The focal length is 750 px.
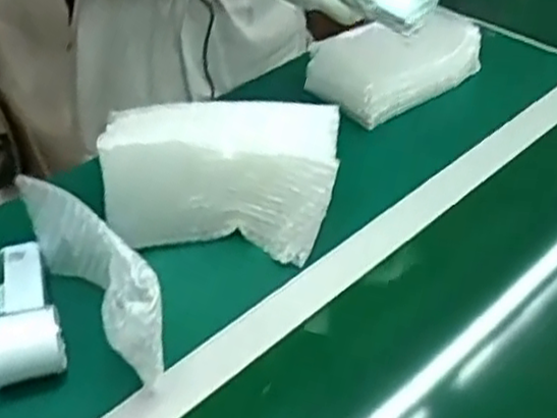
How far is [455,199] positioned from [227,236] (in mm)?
250

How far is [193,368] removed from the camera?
622 mm

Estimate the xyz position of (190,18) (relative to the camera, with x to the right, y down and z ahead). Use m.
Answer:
(-0.102, -0.221, 0.880)

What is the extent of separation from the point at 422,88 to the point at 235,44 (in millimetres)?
240

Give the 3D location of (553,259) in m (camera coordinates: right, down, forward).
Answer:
(0.475, 0.087, 1.290)

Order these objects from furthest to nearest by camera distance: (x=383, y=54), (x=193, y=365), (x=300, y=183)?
(x=383, y=54)
(x=300, y=183)
(x=193, y=365)

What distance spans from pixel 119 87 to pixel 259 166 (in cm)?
36.2

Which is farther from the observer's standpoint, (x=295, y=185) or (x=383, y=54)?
(x=383, y=54)

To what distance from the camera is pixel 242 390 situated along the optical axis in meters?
0.682

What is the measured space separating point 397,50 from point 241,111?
0.643 feet

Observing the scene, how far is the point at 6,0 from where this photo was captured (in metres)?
1.449

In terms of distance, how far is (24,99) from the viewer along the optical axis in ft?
5.195

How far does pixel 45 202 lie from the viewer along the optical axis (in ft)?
2.123

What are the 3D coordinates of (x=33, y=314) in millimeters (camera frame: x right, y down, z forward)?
(-197, 85, 611)

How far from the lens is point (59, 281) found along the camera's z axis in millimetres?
710

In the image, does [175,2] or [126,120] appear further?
[175,2]

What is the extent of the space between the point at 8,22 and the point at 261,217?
99.7cm

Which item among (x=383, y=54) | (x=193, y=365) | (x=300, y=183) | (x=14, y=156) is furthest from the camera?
(x=14, y=156)

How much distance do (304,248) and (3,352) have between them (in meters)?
0.274

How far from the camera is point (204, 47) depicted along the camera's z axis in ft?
3.021

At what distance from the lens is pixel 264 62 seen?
3.181 ft

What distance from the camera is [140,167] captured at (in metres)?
0.659

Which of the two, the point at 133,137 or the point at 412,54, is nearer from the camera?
the point at 133,137
